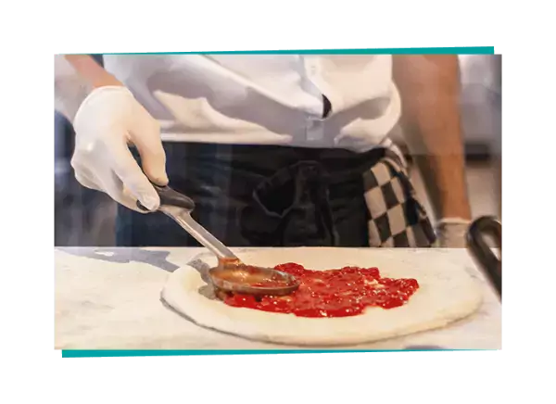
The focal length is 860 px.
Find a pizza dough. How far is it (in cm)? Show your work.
Pixel: (362, 328)
Edge pixels: (165, 300), (479, 295)
Apparent size = √((479 − 165)² + (300 − 295)²) = 314 px
Real size ≈ 31.9 cm
Depth = focal length × real size ÷ apparent size = 860 × 31.9 ÷ 314 = 87.4 cm
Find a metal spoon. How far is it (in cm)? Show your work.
Pixel: (226, 258)
Edge pixels: (154, 185), (280, 295)
Apparent size = √((280 − 154)² + (295 − 185)²) = 167 px
Real size ≈ 17.8 cm
Depth = focal length × real size ÷ apparent size = 860 × 17.8 ÷ 167 = 91.7 cm
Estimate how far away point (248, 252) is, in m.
0.93
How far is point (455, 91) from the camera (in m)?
0.90
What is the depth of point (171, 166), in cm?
91.5
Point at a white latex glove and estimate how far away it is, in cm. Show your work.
Pixel: (112, 148)
Edge pixels: (95, 89), (142, 211)
Apparent size = √((142 − 95)² + (211 − 89)²) = 131 px
Real size ≈ 13.7 cm
Depth = focal length × real size ÷ apparent size = 860 × 13.7 ÷ 131 = 89.9 cm
